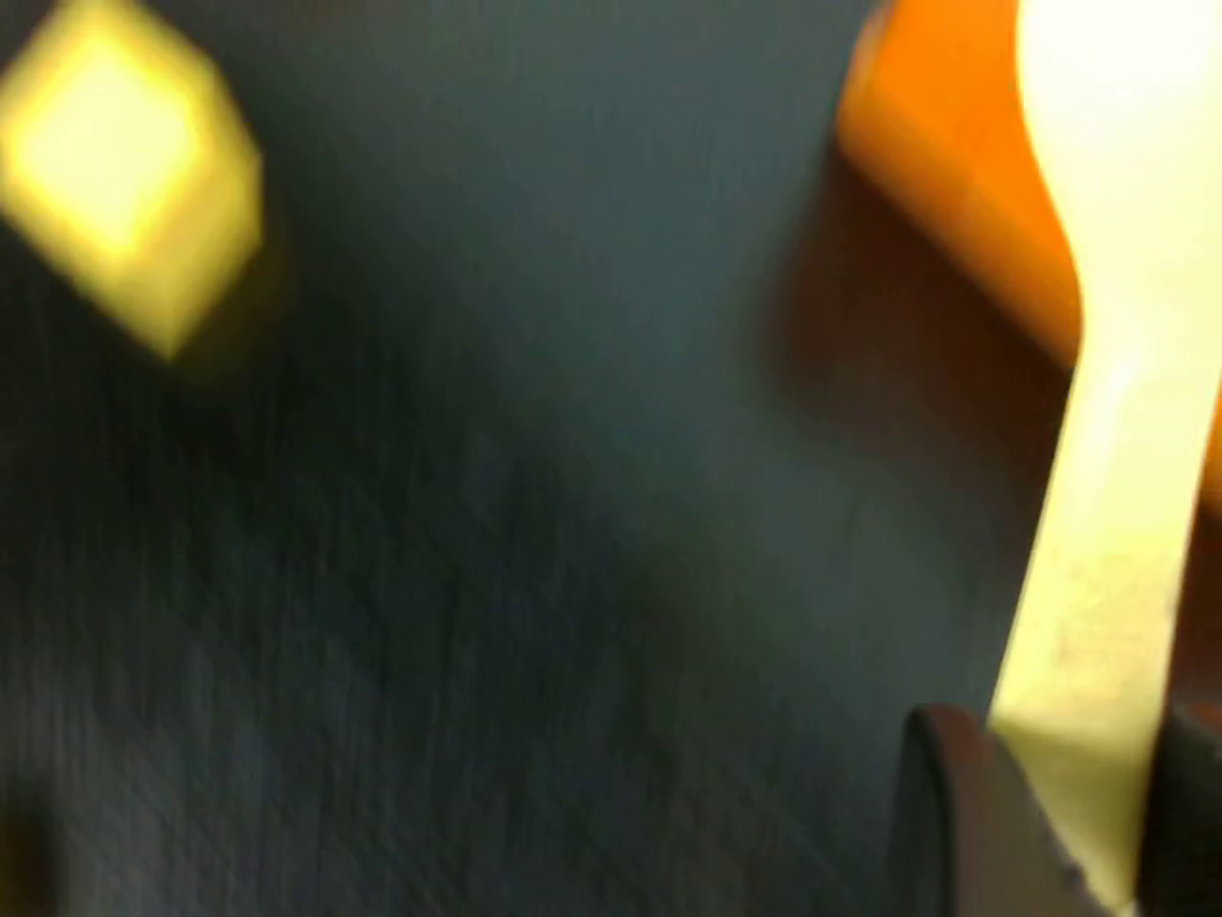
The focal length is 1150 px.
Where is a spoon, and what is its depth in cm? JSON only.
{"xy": [1108, 497], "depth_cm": 10.3}
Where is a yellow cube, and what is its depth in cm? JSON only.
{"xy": [125, 161], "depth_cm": 24.4}
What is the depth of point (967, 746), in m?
0.104
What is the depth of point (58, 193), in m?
0.242
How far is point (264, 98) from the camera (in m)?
0.291
